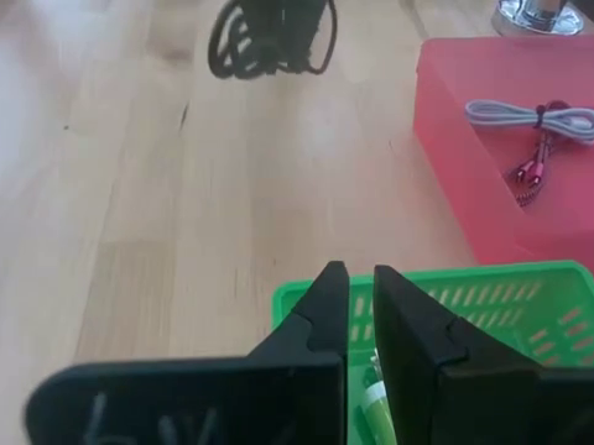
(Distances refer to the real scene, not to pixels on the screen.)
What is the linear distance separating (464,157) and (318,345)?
220mm

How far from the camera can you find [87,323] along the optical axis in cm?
23.1

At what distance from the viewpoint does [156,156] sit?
0.31 m

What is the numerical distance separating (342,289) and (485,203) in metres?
0.18

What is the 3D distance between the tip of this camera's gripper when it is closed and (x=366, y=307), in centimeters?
9.0

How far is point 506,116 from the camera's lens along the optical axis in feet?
1.03

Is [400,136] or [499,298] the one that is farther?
[400,136]

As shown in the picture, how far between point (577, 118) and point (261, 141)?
258mm

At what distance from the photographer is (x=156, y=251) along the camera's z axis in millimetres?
261

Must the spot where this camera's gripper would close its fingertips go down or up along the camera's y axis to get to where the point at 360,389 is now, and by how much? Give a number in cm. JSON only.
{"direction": "down", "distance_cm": 6.7}

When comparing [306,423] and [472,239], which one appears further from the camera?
[472,239]

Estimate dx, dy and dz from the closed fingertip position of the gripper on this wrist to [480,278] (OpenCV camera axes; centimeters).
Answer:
(6.6, 0.8, 7.8)

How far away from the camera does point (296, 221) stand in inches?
10.82

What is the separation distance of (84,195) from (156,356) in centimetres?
13.3

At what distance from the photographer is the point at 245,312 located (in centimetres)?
23.4

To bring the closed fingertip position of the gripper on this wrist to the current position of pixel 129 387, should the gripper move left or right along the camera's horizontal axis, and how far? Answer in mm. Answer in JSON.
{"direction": "left", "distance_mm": 36}

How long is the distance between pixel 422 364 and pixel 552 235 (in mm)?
160

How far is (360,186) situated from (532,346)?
152mm

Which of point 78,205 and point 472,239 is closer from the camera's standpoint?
point 472,239

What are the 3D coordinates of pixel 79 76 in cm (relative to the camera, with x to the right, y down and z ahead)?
(-19.1, -13.0, 37.7)

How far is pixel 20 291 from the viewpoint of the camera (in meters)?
0.24

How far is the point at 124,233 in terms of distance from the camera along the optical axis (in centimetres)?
27.0

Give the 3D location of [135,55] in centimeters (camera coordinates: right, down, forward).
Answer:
(-15.2, -15.9, 40.0)

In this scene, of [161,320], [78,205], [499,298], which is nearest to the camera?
[499,298]

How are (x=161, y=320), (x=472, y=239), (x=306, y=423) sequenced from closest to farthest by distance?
(x=306, y=423) → (x=161, y=320) → (x=472, y=239)

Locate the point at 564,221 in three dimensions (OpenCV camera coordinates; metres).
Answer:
(0.194, 0.000, 0.273)

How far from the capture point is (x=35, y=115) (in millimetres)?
342
